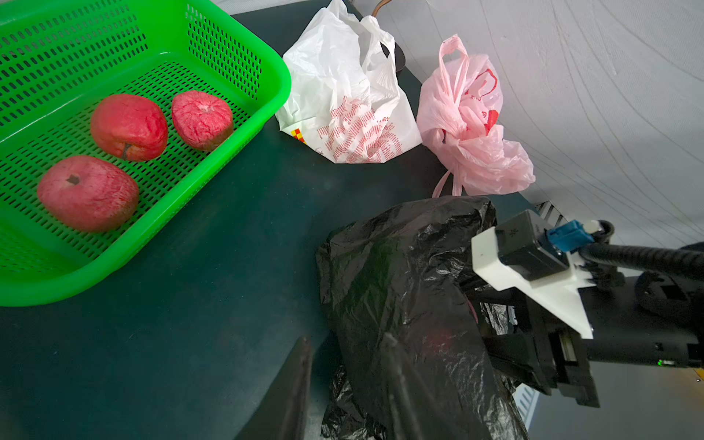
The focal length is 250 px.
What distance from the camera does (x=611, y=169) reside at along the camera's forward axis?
0.501 metres

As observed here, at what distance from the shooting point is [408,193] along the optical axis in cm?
46.5

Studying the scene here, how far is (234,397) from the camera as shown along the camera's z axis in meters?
0.278

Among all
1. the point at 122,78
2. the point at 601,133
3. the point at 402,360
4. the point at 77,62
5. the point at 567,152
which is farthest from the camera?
the point at 567,152

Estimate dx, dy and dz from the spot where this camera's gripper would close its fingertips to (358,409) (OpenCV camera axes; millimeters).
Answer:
(10, 138, 158)

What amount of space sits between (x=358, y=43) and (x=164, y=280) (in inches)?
17.79

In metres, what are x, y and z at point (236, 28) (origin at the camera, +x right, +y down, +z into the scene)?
(-0.155, -0.239, 0.341)

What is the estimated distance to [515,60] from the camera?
0.513 metres

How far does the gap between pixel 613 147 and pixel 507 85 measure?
231 mm

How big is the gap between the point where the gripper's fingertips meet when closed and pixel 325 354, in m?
0.261

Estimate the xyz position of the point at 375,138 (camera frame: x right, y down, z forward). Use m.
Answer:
(0.043, -0.111, 0.388)

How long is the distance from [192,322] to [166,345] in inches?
1.19

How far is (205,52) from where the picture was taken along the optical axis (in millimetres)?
387

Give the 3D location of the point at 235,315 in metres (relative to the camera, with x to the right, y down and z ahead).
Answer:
(-0.140, 0.119, 0.306)

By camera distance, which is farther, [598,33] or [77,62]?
[598,33]

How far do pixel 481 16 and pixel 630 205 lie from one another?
0.481 metres

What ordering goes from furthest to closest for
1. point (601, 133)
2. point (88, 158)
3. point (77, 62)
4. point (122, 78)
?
point (601, 133)
point (122, 78)
point (77, 62)
point (88, 158)

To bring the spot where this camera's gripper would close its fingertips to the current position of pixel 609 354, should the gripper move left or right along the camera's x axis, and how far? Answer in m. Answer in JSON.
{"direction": "right", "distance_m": 0.188}

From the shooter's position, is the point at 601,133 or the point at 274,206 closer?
the point at 274,206

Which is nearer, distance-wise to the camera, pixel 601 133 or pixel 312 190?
pixel 312 190

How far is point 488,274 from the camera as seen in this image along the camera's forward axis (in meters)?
0.183

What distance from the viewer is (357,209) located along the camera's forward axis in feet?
1.366

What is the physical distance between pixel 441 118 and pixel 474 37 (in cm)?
27.3

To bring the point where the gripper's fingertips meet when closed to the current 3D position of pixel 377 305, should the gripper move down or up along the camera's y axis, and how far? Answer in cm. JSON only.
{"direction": "down", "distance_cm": 3.9}

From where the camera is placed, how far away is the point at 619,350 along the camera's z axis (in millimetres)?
173

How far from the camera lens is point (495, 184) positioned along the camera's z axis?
1.282 ft

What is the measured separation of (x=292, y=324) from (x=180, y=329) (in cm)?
12.6
